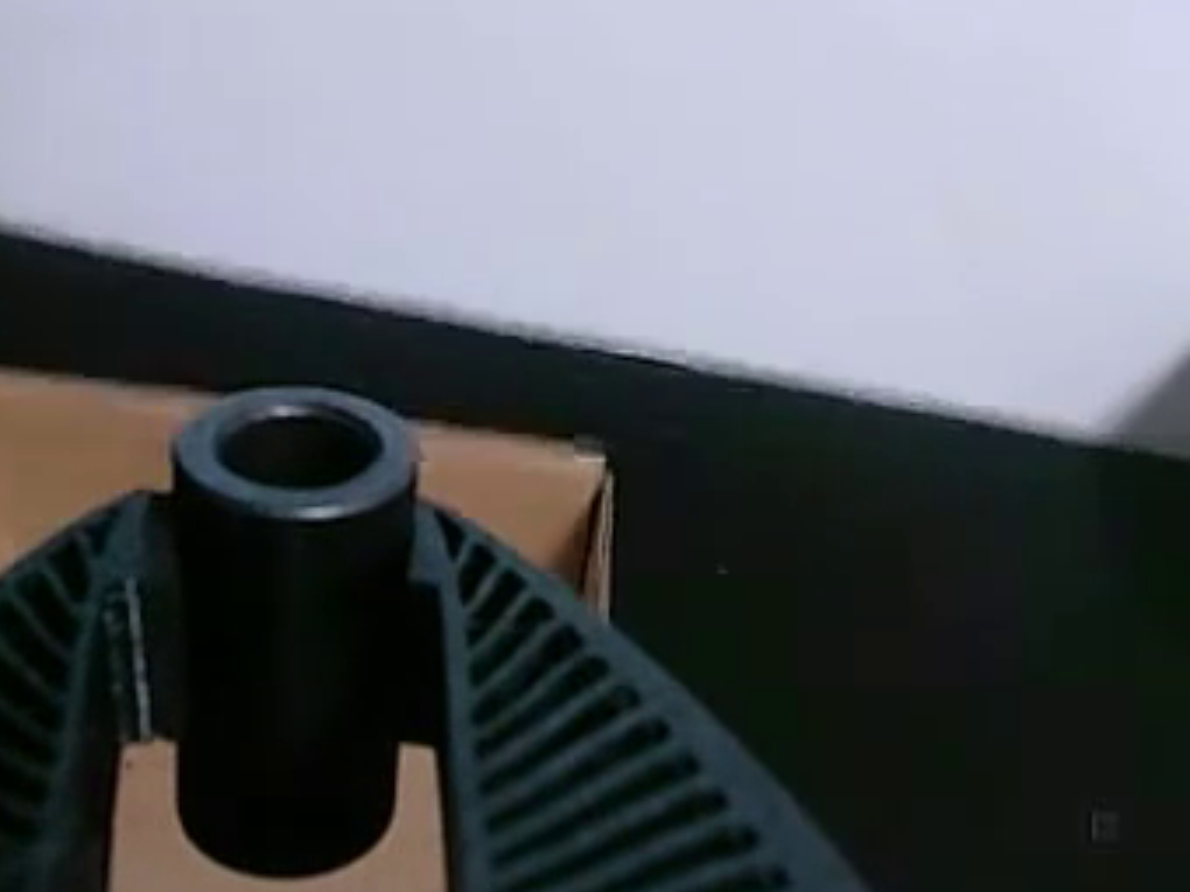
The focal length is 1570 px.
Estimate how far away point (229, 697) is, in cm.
12.7
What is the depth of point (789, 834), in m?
0.091
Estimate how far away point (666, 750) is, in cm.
9.8
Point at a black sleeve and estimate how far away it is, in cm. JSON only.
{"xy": [288, 662], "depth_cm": 12.5}
